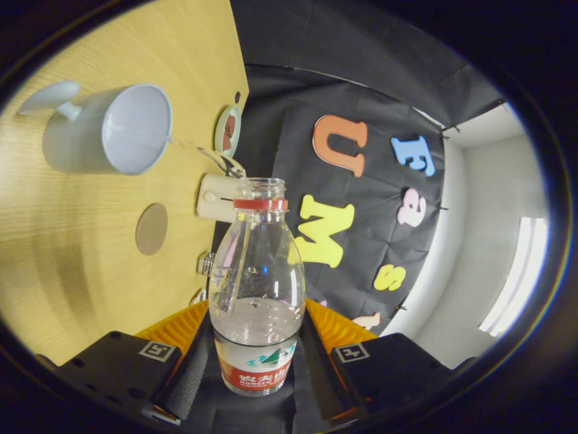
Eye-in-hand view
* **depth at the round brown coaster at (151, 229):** 27.9 centimeters
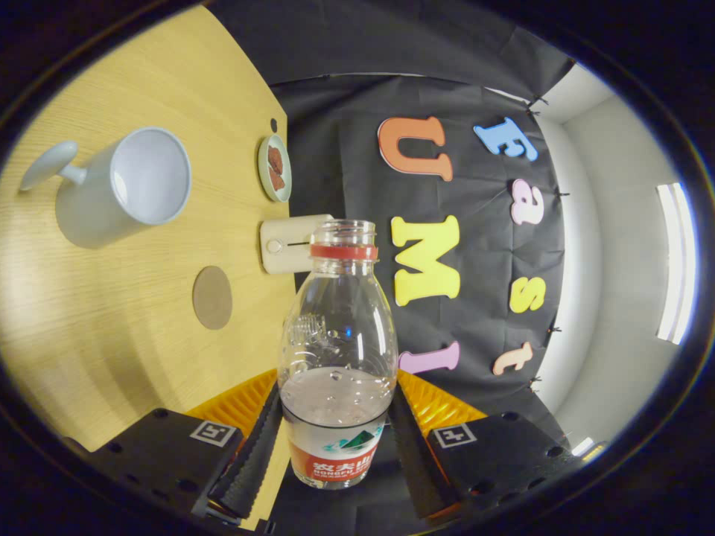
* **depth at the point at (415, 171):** 85.0 centimeters
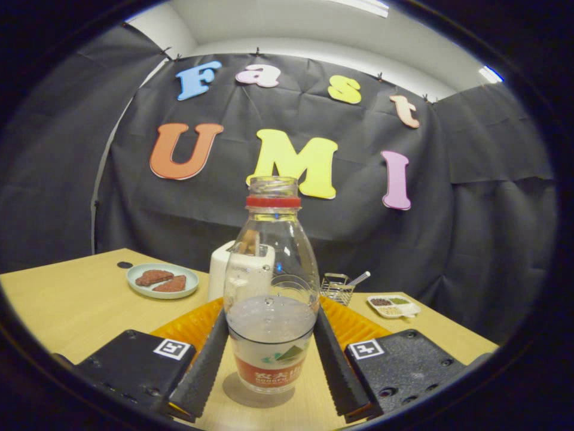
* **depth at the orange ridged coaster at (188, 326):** 8.3 centimeters
